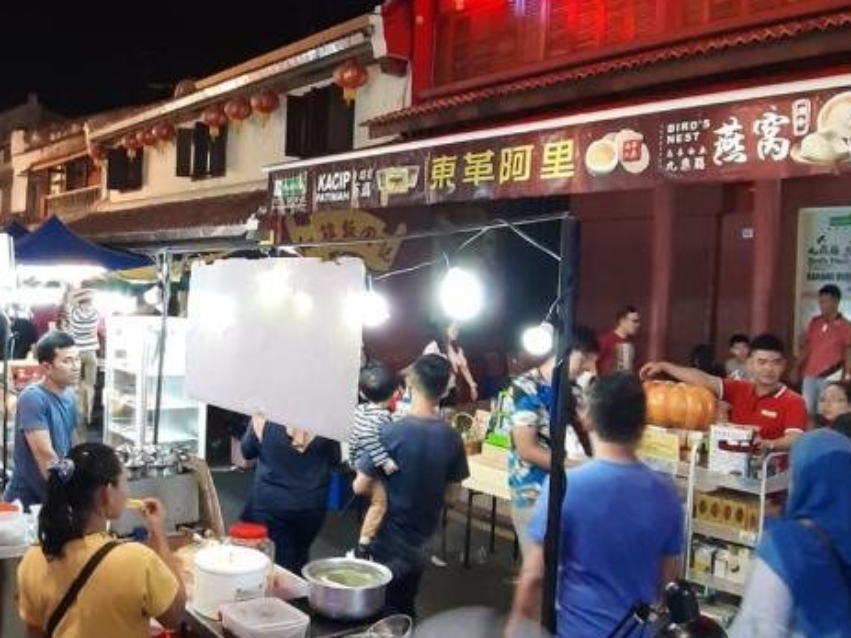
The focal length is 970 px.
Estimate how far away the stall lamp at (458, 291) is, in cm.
538.3
